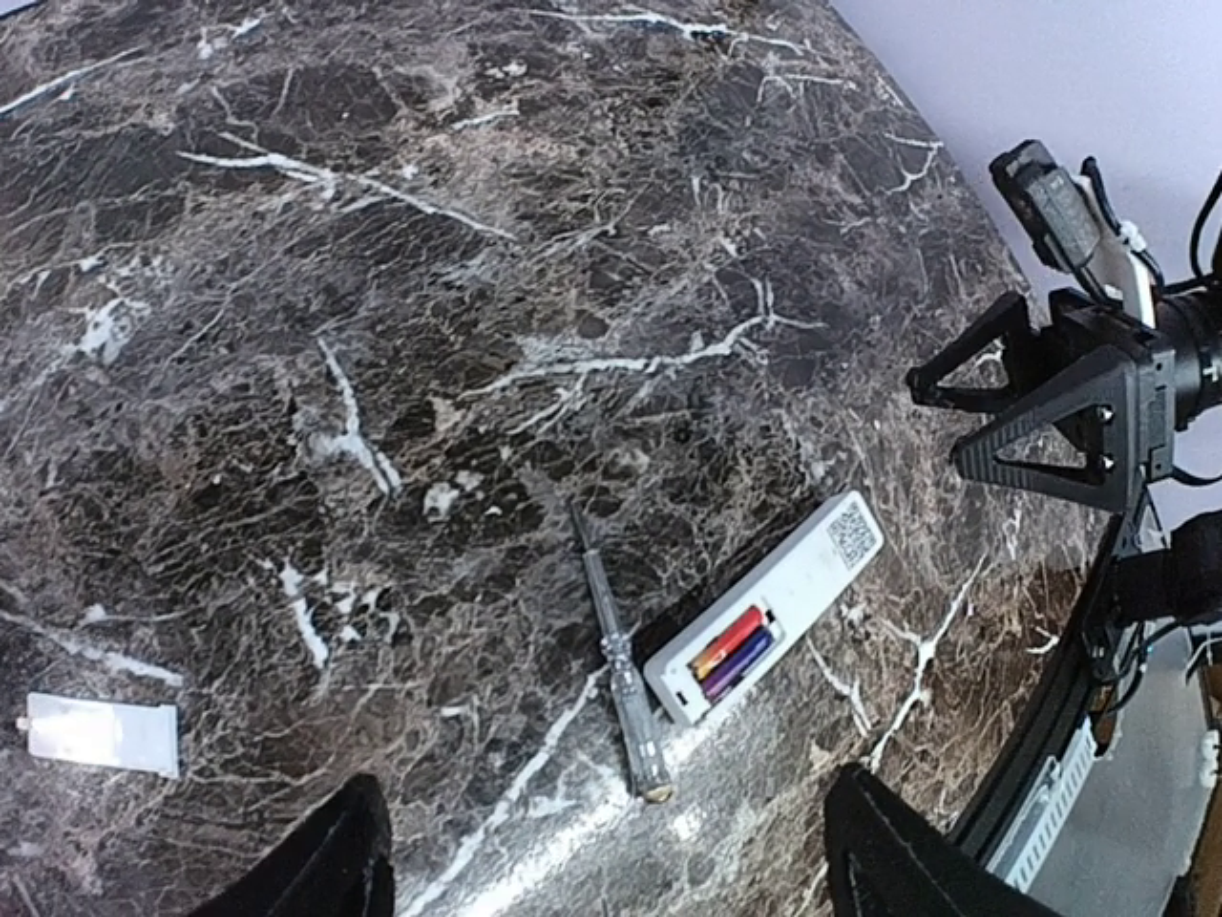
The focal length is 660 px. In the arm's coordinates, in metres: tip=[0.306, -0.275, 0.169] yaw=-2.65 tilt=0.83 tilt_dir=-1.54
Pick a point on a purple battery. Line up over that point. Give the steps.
Purple battery: at (722, 677)
Spot straight below the gripper: (423, 722)
Offset right in the picture ≈ 0.121 m
Offset up in the picture ≈ 0.017 m
Picture right, in the arm's axes = (cos(yaw), sin(yaw)) = (cos(-2.65), sin(-2.65)) = (-0.882, -0.472)
Picture up, in the arm's axes = (-sin(yaw), cos(yaw)) = (0.472, -0.882)
Move = offset right × picture right + offset up × picture up = 0.121 × (-0.882, -0.472) + 0.017 × (0.472, -0.882) = (-0.099, -0.072) m
Target = tip + move = (0.306, -0.275) + (-0.099, -0.072) = (0.207, -0.347) m
Length of the move = √((-0.099)² + (-0.072)²) = 0.122 m
Lined up already (within 0.02 m)? 0.122 ≥ 0.02, so no
